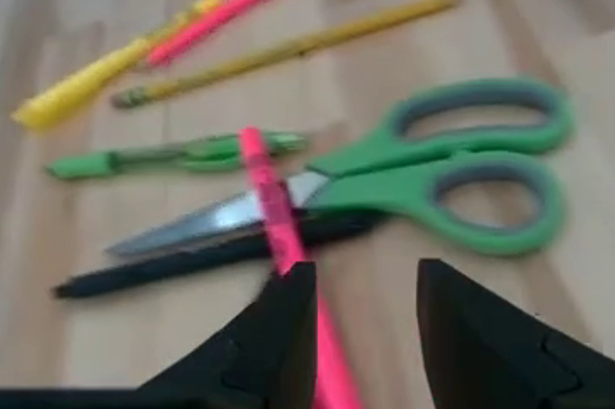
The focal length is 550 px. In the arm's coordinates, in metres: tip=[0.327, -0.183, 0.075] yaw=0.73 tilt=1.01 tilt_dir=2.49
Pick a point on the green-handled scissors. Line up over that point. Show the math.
Green-handled scissors: pixel (456, 179)
Spot straight below the gripper: (426, 398)
Gap right in the image: about 0.021 m
Gap up in the image: about 0.074 m
Image right, in the arm's axes = (cos(yaw), sin(yaw)) = (cos(0.73), sin(0.73)) = (0.745, 0.667)
Image up, in the arm's axes = (-sin(yaw), cos(yaw)) = (-0.667, 0.745)
Move = gap right * image right + gap up * image up = 0.021 * (0.745, 0.667) + 0.074 * (-0.667, 0.745) = (-0.034, 0.069) m
Target = tip + move = (0.327, -0.183) + (-0.034, 0.069) = (0.293, -0.114) m
Distance to move = sqrt((-0.034)^2 + 0.069^2) = 0.077 m
Already lined up (within 0.02 m)? 0.077 >= 0.02, so no
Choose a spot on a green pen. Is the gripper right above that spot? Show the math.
Green pen: pixel (165, 158)
Spot straight below the gripper: (426, 398)
Gap right in the image: about -0.108 m
Gap up in the image: about 0.115 m
Image right, in the arm's axes = (cos(yaw), sin(yaw)) = (cos(0.73), sin(0.73)) = (0.745, 0.667)
Image up, in the arm's axes = (-sin(yaw), cos(yaw)) = (-0.667, 0.745)
Move = gap right * image right + gap up * image up = -0.108 * (0.745, 0.667) + 0.115 * (-0.667, 0.745) = (-0.157, 0.014) m
Target = tip + move = (0.327, -0.183) + (-0.157, 0.014) = (0.170, -0.169) m
Distance to move = sqrt((-0.157)^2 + 0.014^2) = 0.158 m
Lined up (within 0.02 m)? 0.158 >= 0.02, so no
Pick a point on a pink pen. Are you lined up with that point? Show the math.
Pink pen: pixel (337, 391)
Spot straight below the gripper: (426, 398)
Gap right in the image: about -0.027 m
Gap up in the image: about 0.001 m
Image right, in the arm's axes = (cos(yaw), sin(yaw)) = (cos(0.73), sin(0.73)) = (0.745, 0.667)
Image up, in the arm's axes = (-sin(yaw), cos(yaw)) = (-0.667, 0.745)
Move = gap right * image right + gap up * image up = -0.027 * (0.745, 0.667) + 0.001 * (-0.667, 0.745) = (-0.021, -0.017) m
Target = tip + move = (0.327, -0.183) + (-0.021, -0.017) = (0.306, -0.200) m
Distance to move = sqrt((-0.021)^2 + (-0.017)^2) = 0.027 m
Lined up (within 0.02 m)? 0.027 >= 0.02, so no
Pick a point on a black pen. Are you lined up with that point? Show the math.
Black pen: pixel (199, 258)
Spot straight below the gripper: (426, 398)
Gap right in the image: about -0.083 m
Gap up in the image: about 0.058 m
Image right, in the arm's axes = (cos(yaw), sin(yaw)) = (cos(0.73), sin(0.73)) = (0.745, 0.667)
Image up, in the arm's axes = (-sin(yaw), cos(yaw)) = (-0.667, 0.745)
Move = gap right * image right + gap up * image up = -0.083 * (0.745, 0.667) + 0.058 * (-0.667, 0.745) = (-0.101, -0.012) m
Target = tip + move = (0.327, -0.183) + (-0.101, -0.012) = (0.226, -0.195) m
Distance to move = sqrt((-0.101)^2 + (-0.012)^2) = 0.102 m
Lined up (within 0.02 m)? 0.102 >= 0.02, so no
